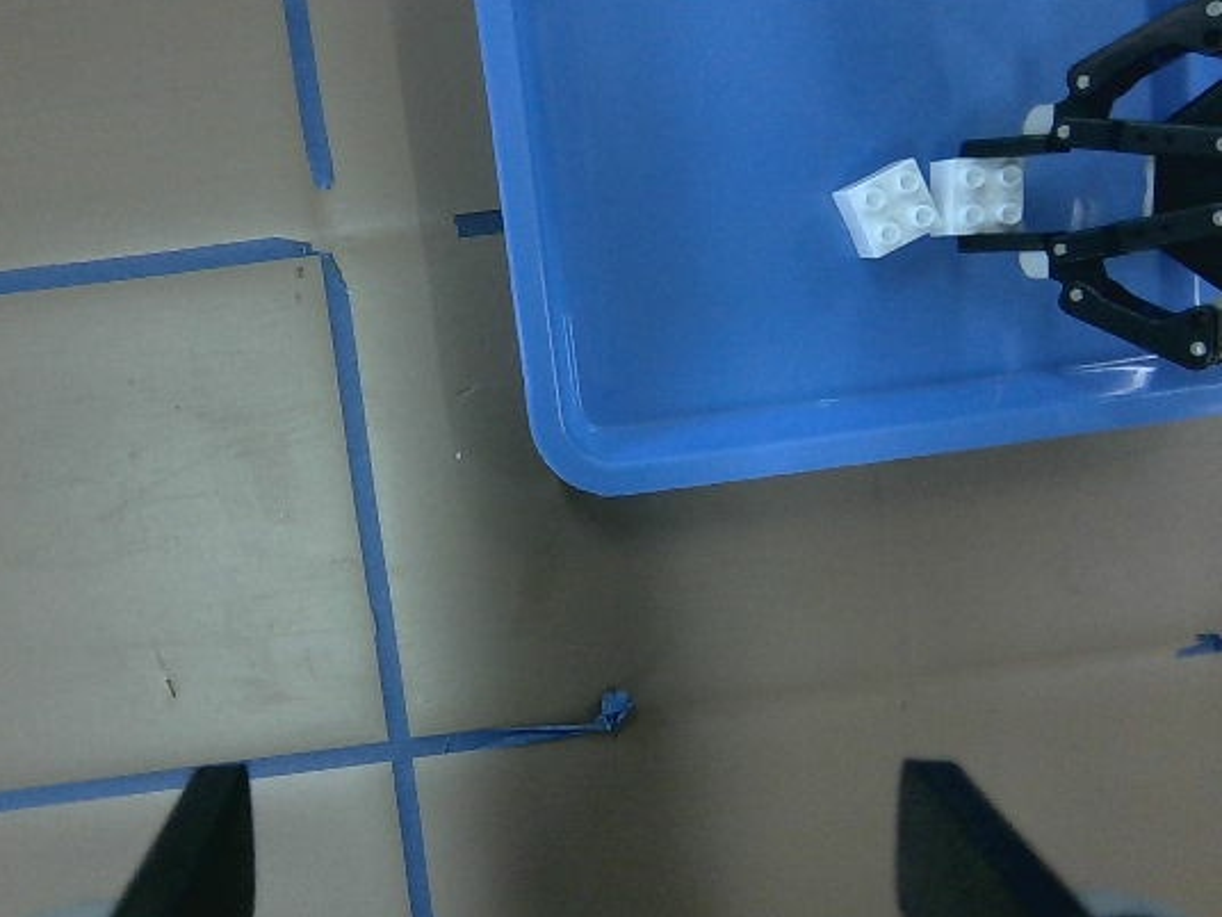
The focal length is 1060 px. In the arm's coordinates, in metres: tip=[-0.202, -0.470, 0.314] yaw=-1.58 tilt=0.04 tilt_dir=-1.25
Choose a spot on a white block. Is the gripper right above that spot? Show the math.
White block: at (885, 208)
Where the gripper would land: (505, 449)
Gap right in the image ≈ 0.163 m
Gap up in the image ≈ 0.104 m
Image right, in the arm's axes = (cos(yaw), sin(yaw)) = (cos(-1.58), sin(-1.58)) = (-0.009, -1.000)
Image up, in the arm's axes = (-sin(yaw), cos(yaw)) = (1.000, -0.009)
Move = gap right · image right + gap up · image up = 0.163 · (-0.009, -1.000) + 0.104 · (1.000, -0.009) = (0.103, -0.164) m
Goal = tip + move = (-0.202, -0.470) + (0.103, -0.164) = (-0.099, -0.634) m
Distance to move = √(0.103² + (-0.164)²) = 0.194 m
Lined up (within 0.02 m)? 0.194 ≥ 0.02, so no
